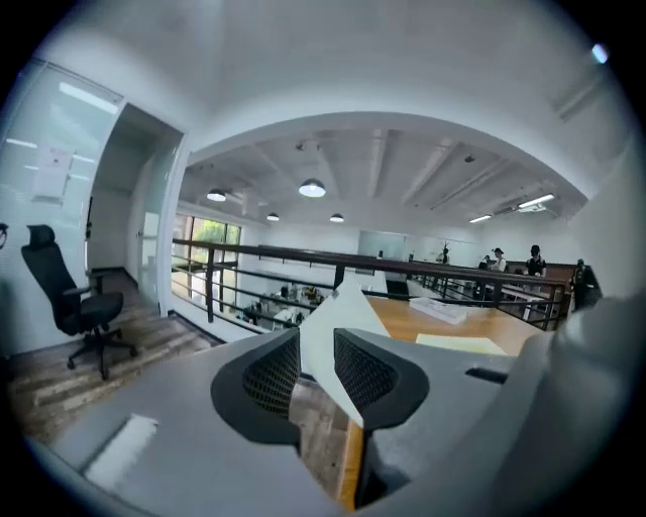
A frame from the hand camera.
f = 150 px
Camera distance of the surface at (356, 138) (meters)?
I'd say 2.981 meters.
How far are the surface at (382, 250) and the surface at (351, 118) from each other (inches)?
The distance is about 234.5 inches.
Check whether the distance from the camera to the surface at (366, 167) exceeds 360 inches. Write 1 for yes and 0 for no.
0
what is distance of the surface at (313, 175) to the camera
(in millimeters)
Close to 4708 millimeters.
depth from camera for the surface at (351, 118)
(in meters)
I'd estimate 1.018 meters.
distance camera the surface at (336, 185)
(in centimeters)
Depth: 535.5 centimeters.
